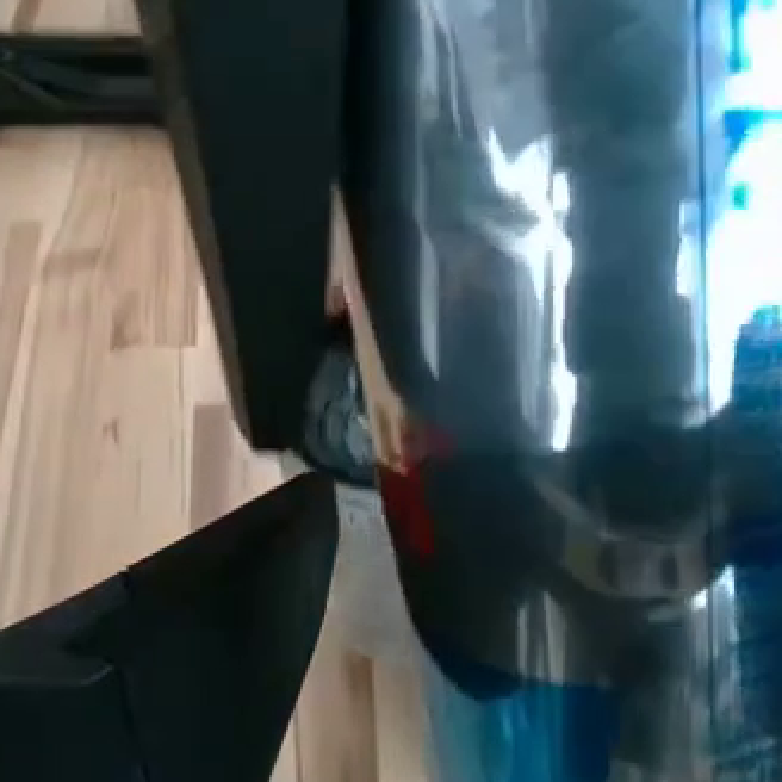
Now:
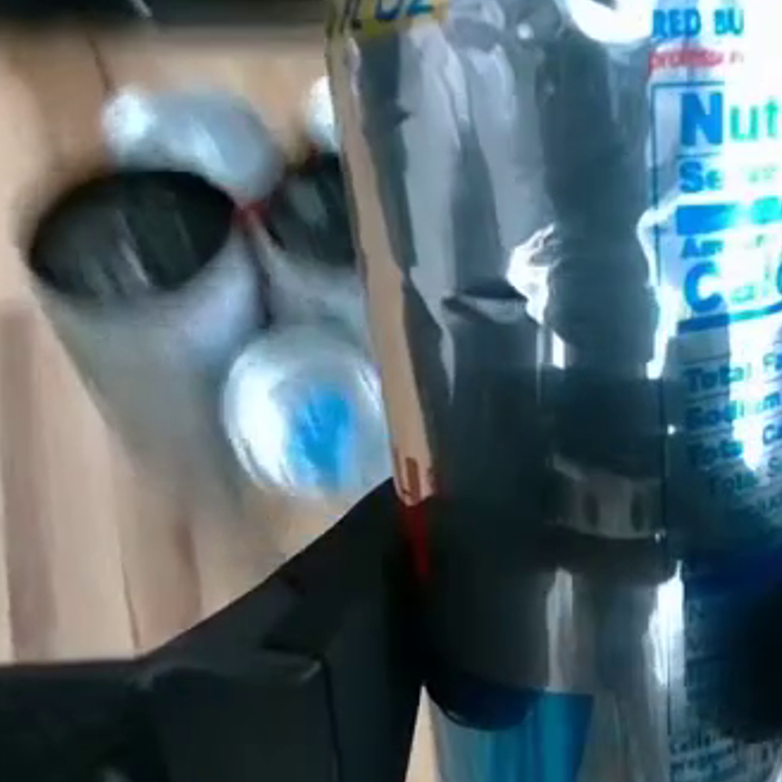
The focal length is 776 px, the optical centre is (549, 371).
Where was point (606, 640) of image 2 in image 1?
moved
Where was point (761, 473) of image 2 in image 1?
moved
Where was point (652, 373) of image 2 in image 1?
moved
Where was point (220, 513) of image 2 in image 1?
[399, 653]
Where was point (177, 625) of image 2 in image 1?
[341, 769]
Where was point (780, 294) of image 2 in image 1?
moved
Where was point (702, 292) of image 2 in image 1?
moved
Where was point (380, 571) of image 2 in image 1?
on the gripper
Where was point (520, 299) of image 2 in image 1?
moved
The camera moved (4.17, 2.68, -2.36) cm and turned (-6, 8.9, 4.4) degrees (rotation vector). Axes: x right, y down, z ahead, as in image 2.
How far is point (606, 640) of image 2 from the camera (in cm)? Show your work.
Match in image 1: it moved, so can't triangulate
Depth by eye ≈ 7.7 cm
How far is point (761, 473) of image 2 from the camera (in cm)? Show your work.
Match in image 1: it moved, so can't triangulate
Depth by eye ≈ 7.7 cm
